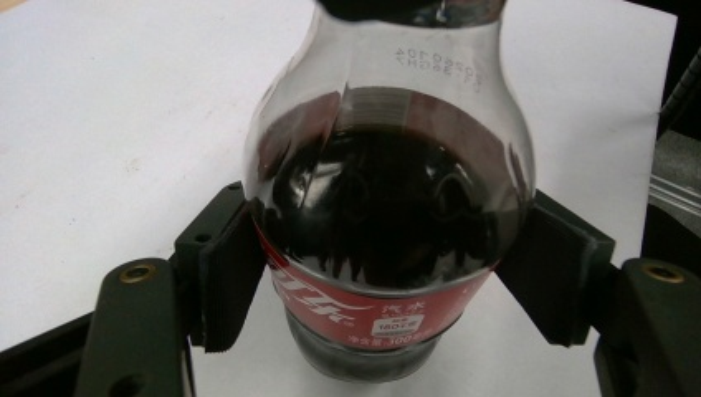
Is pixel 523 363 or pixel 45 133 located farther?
pixel 45 133

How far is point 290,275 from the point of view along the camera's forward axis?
0.08 m

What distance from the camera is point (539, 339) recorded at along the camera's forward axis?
169mm

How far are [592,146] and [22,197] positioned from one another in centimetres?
34.9

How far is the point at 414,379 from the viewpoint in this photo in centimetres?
15.7

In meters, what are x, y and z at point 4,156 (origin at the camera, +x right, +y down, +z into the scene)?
(-0.209, -0.026, 0.215)

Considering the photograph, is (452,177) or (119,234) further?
(119,234)

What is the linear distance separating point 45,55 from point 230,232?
0.30 m

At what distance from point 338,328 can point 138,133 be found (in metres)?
0.21

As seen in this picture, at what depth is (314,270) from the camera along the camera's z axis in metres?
0.07

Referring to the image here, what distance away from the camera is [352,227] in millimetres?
68

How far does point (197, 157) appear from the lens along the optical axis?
0.22m

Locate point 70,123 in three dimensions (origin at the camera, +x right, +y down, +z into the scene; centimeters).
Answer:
(-18.3, -4.9, 23.2)

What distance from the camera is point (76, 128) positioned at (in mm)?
230

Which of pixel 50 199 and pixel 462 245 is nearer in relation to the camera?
pixel 462 245

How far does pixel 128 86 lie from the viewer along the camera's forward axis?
0.25m

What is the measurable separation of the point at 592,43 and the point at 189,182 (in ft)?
1.10

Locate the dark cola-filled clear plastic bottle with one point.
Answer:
(389, 224)
